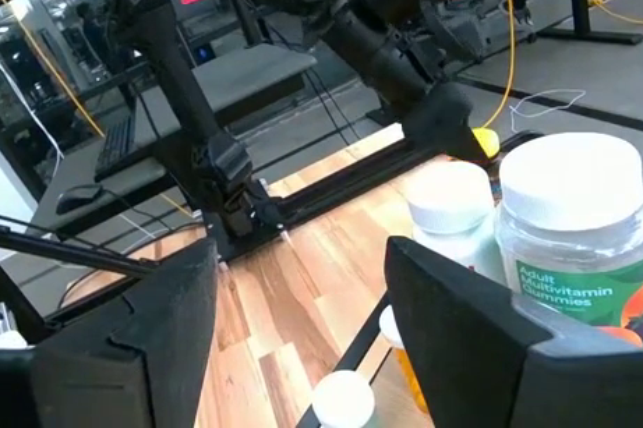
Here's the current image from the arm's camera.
Query: Splitting the picture with one vertical line so the white cap at (571, 174) and the white multivitamin bottle at (449, 200) land on different sides, which side gets the white cap at (571, 174): right or left?
Result: right
Query: Which image direction, left or right, takes a centred tool away from the white cap at (571, 174)?
Result: left
Query: A gripper heading camera-right to come level with the white multivitamin bottle at (449, 200) halts here. Which error is this, stopped short or overshot?
Result: stopped short
